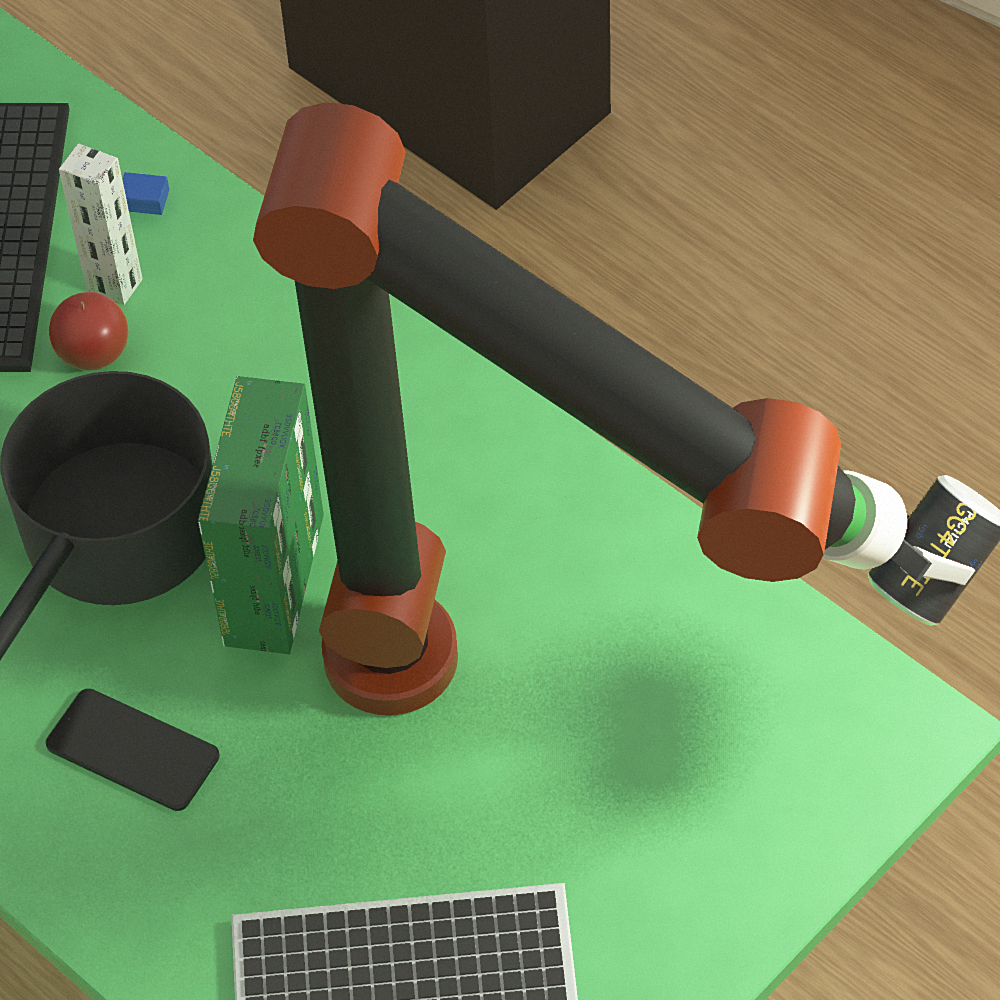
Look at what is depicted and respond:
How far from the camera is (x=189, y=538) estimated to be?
9.715ft

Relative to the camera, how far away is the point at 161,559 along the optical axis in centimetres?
294.9

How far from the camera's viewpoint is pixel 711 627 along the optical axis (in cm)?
295.2

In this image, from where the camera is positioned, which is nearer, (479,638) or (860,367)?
(479,638)

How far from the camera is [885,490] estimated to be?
8.183 feet

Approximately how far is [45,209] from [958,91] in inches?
68.07

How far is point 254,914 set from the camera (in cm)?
277.8

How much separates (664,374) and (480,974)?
2.124 ft

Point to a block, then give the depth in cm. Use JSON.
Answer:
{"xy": [145, 192], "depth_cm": 325.8}

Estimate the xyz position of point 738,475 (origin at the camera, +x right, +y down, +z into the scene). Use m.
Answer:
(0.182, -0.019, 2.358)

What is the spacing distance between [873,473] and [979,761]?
1307 mm

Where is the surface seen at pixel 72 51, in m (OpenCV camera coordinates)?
(-0.639, -0.671, 4.626)

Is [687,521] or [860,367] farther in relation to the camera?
[860,367]

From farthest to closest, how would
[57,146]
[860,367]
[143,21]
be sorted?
[143,21]
[860,367]
[57,146]

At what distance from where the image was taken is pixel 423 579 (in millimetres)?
2818

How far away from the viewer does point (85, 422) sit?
3057 millimetres

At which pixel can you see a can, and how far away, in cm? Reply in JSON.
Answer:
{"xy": [945, 535], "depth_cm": 259.0}

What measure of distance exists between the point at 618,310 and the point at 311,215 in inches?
78.93

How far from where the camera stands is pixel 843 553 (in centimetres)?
248.0
